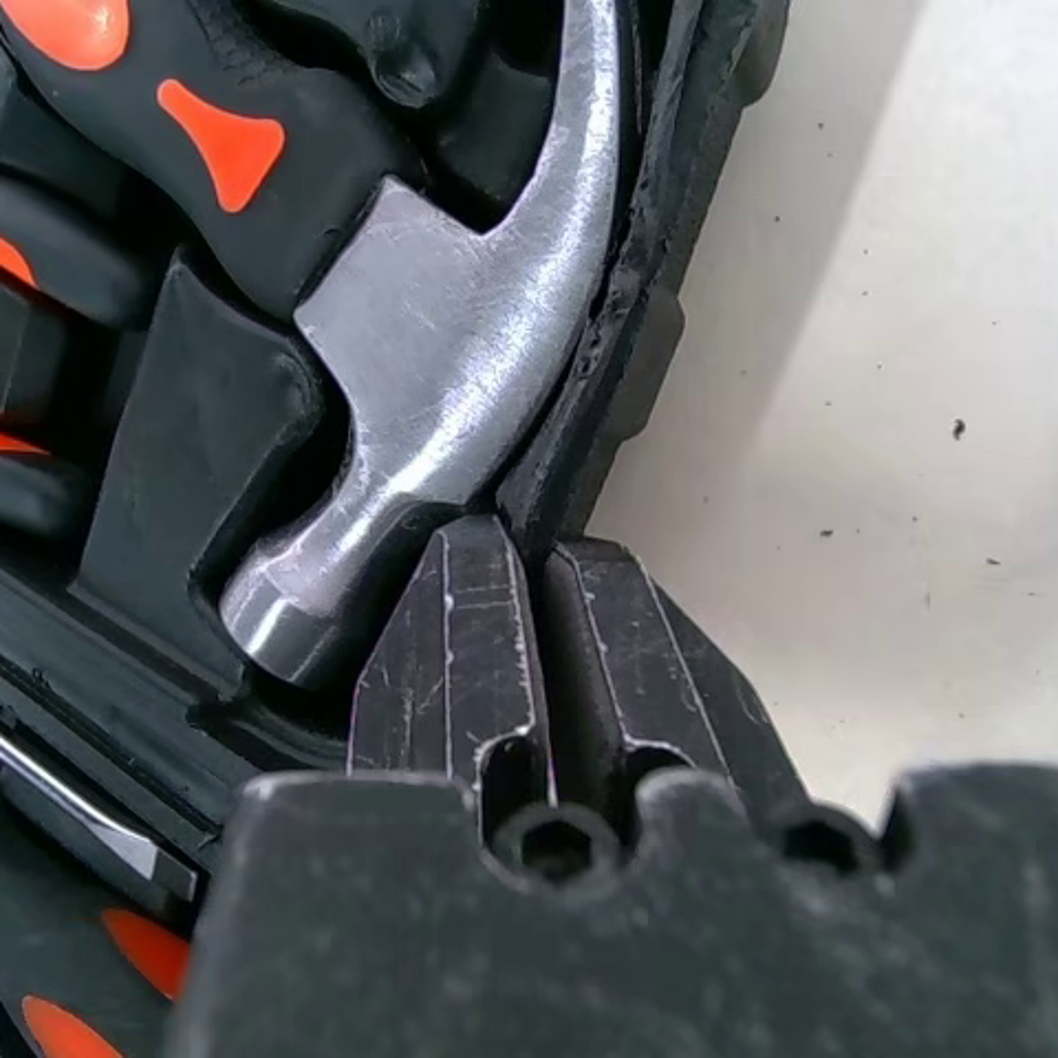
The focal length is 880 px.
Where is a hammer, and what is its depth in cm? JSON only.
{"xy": [430, 375], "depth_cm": 10.3}
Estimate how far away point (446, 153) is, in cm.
10.2
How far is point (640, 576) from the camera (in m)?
0.086
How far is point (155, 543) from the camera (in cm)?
11.9
